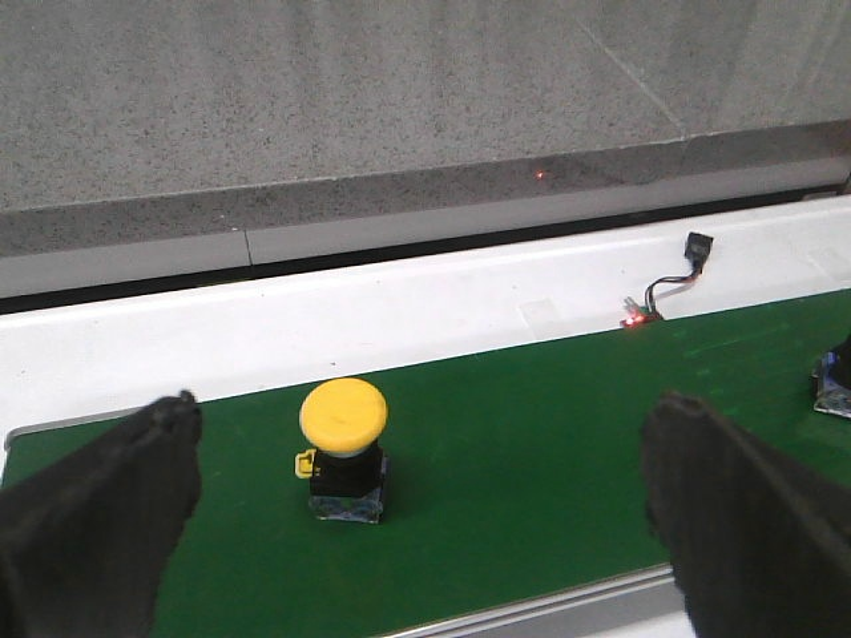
If the camera's axes are x right, y down, z forward, what are the coordinates of the small black connector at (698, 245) relative to the camera, in mm? Answer: [243, -40, 587]
Along the camera axes (x right, y down, z forward), how far is the yellow button from the camera in each direction? Give signed values in mm. Answer: [-35, 52, 275]
